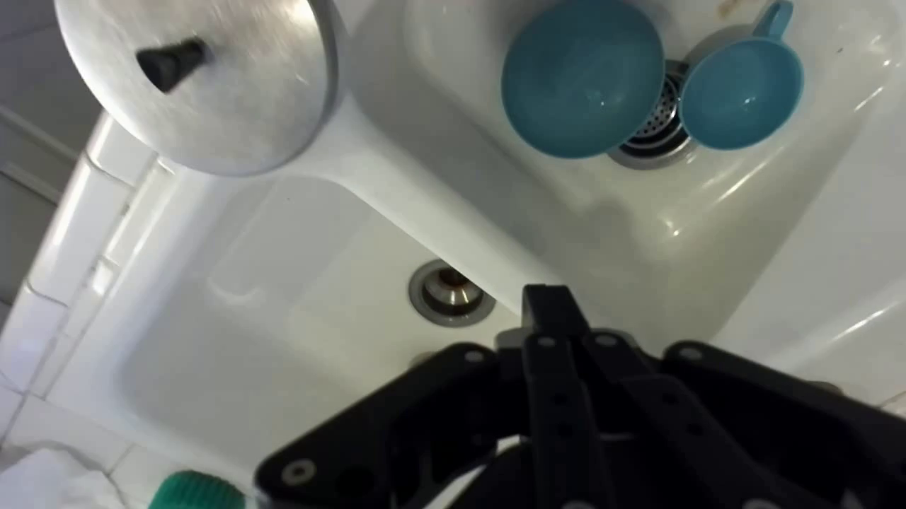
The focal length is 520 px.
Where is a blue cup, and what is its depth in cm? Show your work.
Position in the image: (743, 96)
Edges: (722, 46), (784, 123)
Size in the image = √((784 − 722)² + (123 − 46)²) = 99 px
Actual size ≈ 9.3 cm
Distance from the camera = focal length × actual size / size in the image = 520 × 9.3 / 99 = 48.8 cm
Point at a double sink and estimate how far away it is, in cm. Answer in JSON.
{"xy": [425, 211], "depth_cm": 40.3}
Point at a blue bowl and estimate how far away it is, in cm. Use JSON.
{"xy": [580, 84], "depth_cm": 48.0}
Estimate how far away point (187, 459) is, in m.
0.556
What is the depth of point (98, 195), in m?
0.385
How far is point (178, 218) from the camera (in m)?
0.392
